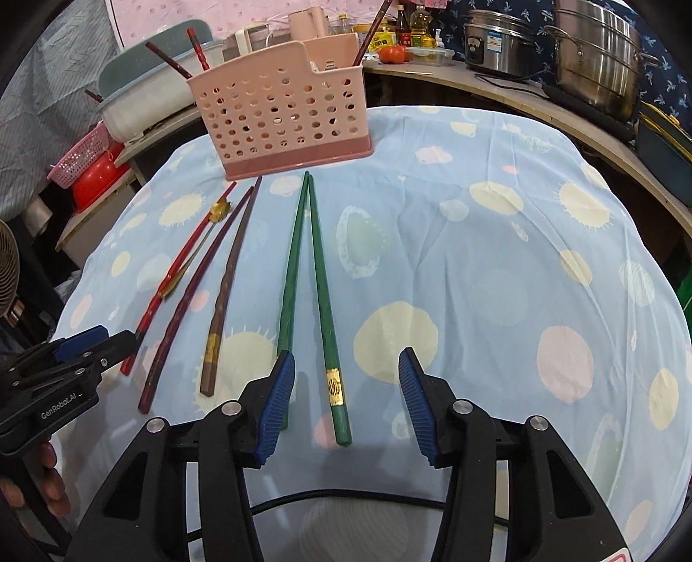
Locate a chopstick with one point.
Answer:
[368, 39]

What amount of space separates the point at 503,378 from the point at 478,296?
0.174ft

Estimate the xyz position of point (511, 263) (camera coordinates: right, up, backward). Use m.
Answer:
(0.112, 0.019, -0.159)

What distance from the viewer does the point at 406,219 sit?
198mm

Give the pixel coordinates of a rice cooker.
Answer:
[497,43]

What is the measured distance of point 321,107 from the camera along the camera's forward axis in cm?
22.4

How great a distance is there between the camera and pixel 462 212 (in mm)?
194

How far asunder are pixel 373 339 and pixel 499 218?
5.56 inches

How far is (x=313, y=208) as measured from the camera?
219mm

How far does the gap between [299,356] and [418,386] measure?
76mm

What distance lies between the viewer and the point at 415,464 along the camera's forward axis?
0.103 meters

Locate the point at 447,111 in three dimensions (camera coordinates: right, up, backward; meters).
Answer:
(0.149, 0.269, -0.316)

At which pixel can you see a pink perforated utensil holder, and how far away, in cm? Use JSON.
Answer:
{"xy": [281, 110], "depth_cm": 22.2}

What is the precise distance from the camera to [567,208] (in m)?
0.183

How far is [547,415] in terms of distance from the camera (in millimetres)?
100

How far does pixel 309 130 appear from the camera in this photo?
244 mm

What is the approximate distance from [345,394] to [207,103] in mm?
307

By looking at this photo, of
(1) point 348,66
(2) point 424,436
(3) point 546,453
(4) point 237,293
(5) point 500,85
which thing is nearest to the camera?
(3) point 546,453

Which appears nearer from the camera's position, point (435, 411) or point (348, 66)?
point (435, 411)

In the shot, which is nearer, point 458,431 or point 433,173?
point 458,431
